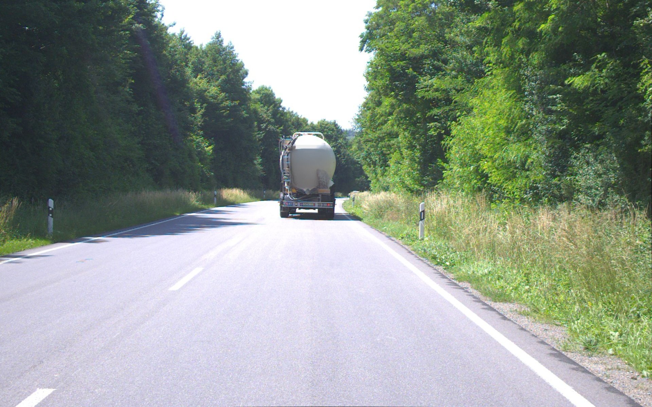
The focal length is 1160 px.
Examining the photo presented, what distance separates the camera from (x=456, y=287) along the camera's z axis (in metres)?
17.3

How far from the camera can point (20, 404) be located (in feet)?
26.2

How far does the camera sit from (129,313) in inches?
529

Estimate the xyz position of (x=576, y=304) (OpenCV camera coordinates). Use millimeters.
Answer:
(3242, 1342, 14923)

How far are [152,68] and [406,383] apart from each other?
7217cm

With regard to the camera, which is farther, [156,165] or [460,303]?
[156,165]

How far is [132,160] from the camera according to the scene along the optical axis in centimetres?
6702

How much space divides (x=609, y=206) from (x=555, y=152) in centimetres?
398

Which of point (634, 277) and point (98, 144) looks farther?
point (98, 144)

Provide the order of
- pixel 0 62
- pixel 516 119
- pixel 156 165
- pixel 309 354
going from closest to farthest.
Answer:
pixel 309 354
pixel 0 62
pixel 516 119
pixel 156 165

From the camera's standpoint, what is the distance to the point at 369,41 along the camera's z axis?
63981 millimetres

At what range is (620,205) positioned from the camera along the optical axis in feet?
85.2

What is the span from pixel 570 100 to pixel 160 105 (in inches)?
2087

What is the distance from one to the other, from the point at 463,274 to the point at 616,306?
22.1 ft

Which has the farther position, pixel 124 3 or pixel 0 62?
pixel 124 3

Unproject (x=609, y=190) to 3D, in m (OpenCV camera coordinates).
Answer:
(6.66, -0.21, 27.11)

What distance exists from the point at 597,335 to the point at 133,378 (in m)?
5.22

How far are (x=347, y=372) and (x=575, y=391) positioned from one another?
6.18ft

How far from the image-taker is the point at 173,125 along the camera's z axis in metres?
78.3

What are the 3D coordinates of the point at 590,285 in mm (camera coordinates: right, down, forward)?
(3383, 1081, 14762)

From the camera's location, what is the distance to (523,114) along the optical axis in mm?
34533

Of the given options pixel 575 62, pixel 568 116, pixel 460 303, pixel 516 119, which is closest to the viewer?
pixel 460 303

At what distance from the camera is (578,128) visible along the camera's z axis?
93.9ft
